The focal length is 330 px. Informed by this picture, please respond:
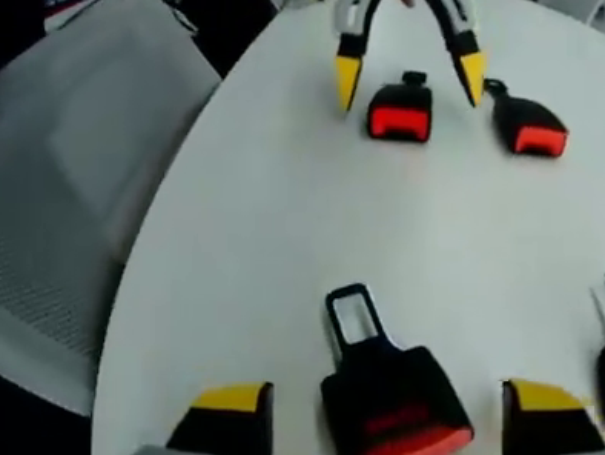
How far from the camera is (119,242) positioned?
24.7 centimetres

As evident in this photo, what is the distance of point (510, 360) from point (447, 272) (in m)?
0.057

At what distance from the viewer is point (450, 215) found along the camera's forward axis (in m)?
0.179

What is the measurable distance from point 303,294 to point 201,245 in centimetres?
8.0

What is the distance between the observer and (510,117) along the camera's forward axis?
202mm

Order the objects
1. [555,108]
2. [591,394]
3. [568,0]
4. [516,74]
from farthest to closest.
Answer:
[568,0] > [516,74] > [555,108] > [591,394]

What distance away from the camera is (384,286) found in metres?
0.157

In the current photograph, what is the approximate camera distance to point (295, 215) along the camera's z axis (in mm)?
203

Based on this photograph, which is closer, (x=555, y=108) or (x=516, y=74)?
(x=555, y=108)

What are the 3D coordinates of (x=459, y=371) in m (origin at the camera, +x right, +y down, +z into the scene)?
(0.066, 0.064, 0.119)

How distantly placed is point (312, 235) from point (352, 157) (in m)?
0.079

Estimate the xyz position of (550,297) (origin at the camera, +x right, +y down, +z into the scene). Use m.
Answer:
(0.126, 0.036, 0.128)

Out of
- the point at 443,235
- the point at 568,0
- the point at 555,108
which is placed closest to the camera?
the point at 443,235

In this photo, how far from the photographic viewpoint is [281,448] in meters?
0.114

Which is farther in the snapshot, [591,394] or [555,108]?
[555,108]

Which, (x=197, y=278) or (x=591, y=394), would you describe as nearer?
(x=591, y=394)

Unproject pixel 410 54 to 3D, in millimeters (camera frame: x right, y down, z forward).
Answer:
(139, -245, 388)

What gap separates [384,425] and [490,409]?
5.3 centimetres

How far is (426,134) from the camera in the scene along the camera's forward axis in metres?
0.222

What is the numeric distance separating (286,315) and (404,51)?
41.2cm

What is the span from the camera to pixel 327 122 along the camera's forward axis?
278 millimetres

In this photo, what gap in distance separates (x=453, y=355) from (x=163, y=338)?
151mm

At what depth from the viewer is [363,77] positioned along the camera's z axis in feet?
1.119
